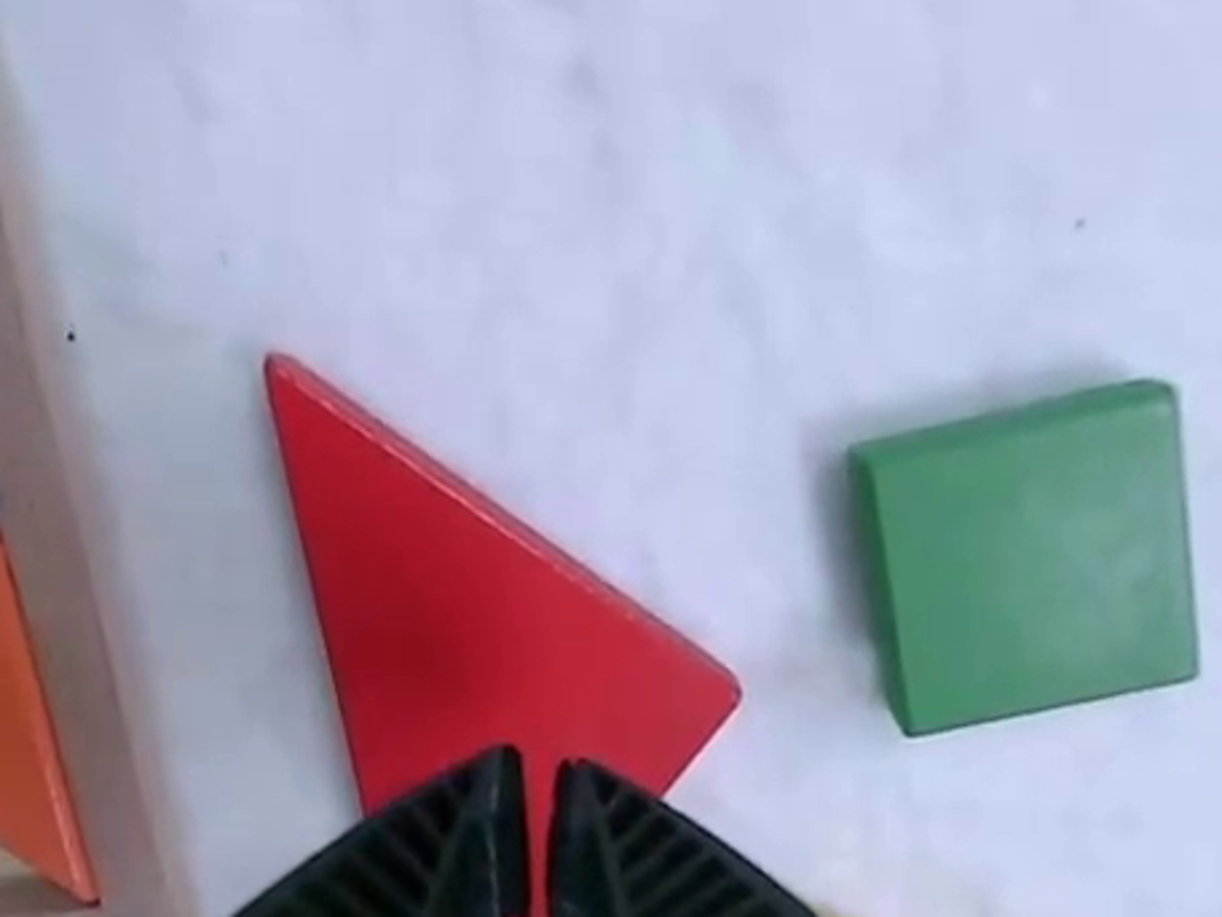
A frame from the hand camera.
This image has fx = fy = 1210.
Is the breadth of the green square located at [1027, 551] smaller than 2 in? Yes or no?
yes
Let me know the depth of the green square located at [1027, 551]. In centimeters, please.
13.9
